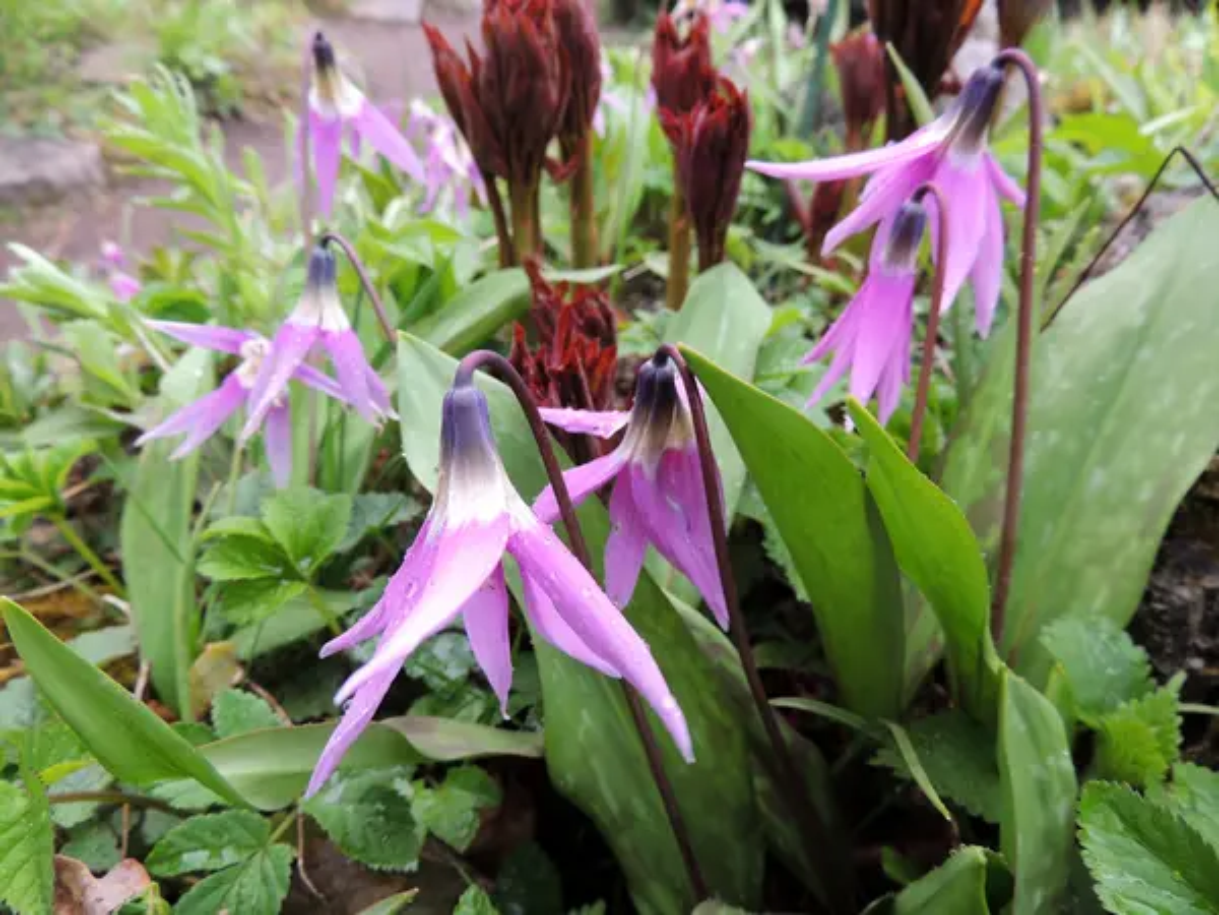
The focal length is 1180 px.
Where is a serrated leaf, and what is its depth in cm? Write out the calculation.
Pixel: (208, 842)
Endpoints: (145, 863), (267, 826)
Size in pixels = sqrt((267 - 145)**2 + (863 - 826)**2) = 127 px
Physical size ~ 2.3 cm
Depth = focal length * physical size / size in pixels = 1180 * 2.3 / 127 = 21.4 cm
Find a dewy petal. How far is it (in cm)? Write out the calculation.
Pixel: (598, 623)
Endpoints: (521, 525), (693, 757)
Size in pixels = sqrt((693 - 521)**2 + (757 - 525)**2) = 289 px
Physical size ~ 3.9 cm
Depth = focal length * physical size / size in pixels = 1180 * 3.9 / 289 = 15.9 cm
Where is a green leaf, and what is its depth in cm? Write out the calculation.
Pixel: (821, 537)
Endpoints: (691, 350), (899, 708)
Size in pixels = sqrt((899 - 691)**2 + (708 - 350)**2) = 414 px
Physical size ~ 7.4 cm
Depth = focal length * physical size / size in pixels = 1180 * 7.4 / 414 = 21.1 cm
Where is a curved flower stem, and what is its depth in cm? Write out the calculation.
Pixel: (1020, 336)
Endpoints: (1000, 641), (1033, 64)
Size in pixels = sqrt((1033 - 1000)**2 + (641 - 64)**2) = 578 px
Physical size ~ 10.7 cm
Depth = focal length * physical size / size in pixels = 1180 * 10.7 / 578 = 21.8 cm
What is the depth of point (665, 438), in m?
0.193
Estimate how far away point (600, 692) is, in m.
0.218
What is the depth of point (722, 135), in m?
0.293
